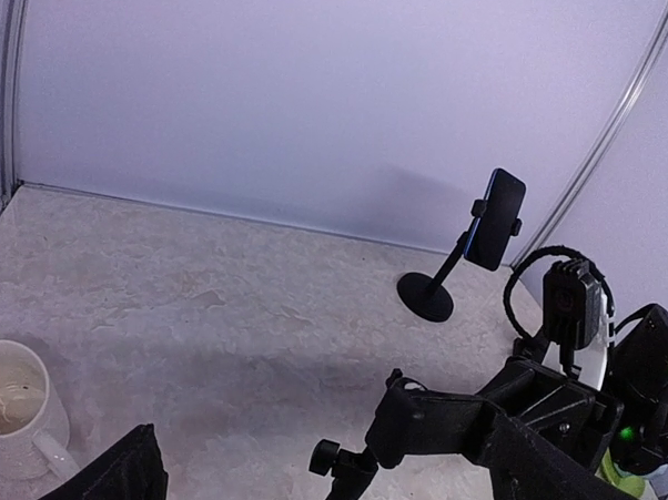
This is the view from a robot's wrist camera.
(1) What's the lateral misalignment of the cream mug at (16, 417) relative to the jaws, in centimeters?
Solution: 29.3 cm left.
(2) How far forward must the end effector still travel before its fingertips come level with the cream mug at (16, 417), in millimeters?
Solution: 115 mm.
